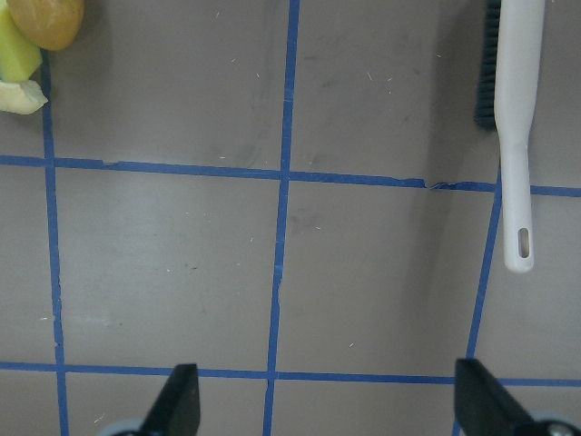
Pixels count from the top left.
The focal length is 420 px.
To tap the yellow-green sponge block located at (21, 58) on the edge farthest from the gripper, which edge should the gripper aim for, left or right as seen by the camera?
Left.
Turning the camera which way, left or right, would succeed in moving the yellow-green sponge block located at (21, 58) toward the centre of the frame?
Left.
